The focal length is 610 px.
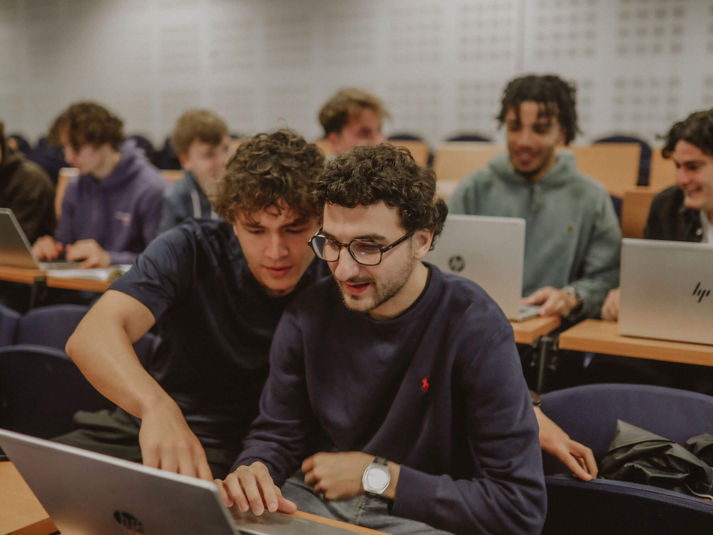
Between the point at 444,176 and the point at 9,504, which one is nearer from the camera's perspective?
the point at 9,504

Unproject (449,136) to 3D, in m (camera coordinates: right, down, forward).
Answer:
(0.90, -1.27, 5.93)

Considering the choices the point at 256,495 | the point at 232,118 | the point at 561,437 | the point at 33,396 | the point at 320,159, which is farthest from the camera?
the point at 232,118

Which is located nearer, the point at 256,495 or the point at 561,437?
the point at 256,495

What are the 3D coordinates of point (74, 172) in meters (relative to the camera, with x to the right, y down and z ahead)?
(-2.11, -0.71, 4.49)

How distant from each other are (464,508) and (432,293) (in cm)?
39

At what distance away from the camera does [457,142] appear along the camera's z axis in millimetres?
5627

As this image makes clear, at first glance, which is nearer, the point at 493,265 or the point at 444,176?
the point at 493,265

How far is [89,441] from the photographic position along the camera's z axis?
57.5 inches

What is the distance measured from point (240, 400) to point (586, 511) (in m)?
0.82

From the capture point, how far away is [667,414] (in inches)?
51.0

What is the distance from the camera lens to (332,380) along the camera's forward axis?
1.25m

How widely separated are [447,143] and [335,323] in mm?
4712

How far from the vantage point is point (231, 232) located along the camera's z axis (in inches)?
60.8

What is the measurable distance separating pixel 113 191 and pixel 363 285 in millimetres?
2554

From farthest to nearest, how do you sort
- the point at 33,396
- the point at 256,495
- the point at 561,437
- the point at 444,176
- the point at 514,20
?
1. the point at 514,20
2. the point at 444,176
3. the point at 33,396
4. the point at 561,437
5. the point at 256,495

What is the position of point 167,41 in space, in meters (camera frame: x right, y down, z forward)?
(-2.23, -2.67, 7.13)

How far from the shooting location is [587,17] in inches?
214

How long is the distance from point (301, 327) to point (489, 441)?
0.44 meters

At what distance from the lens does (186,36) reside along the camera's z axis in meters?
7.05

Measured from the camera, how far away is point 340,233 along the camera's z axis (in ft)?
3.72

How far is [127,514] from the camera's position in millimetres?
746

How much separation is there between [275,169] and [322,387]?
49 centimetres
